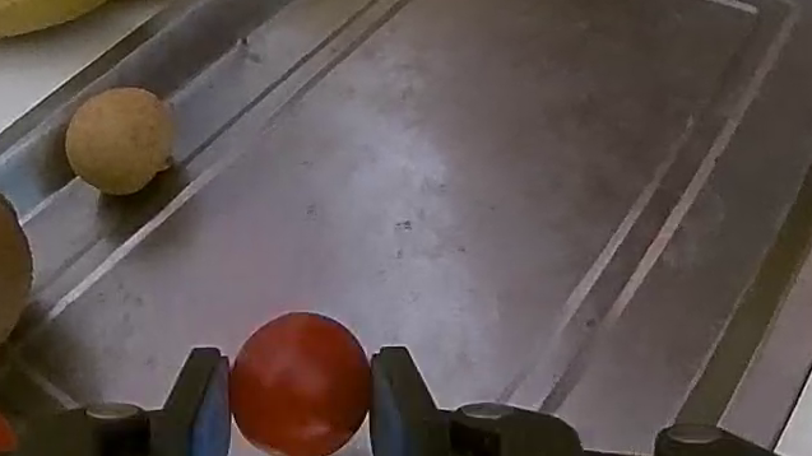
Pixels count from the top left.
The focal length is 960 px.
Q: Does the small tan round fruit at pixel [119, 139] fall inside the left half of the frame?
A. yes
B. no
A: A. yes
Q: If the image were mirrored left to right before planning, on which side, left or right, would the small tan round fruit at pixel [119, 139] appear?
A. right
B. left
A: A. right
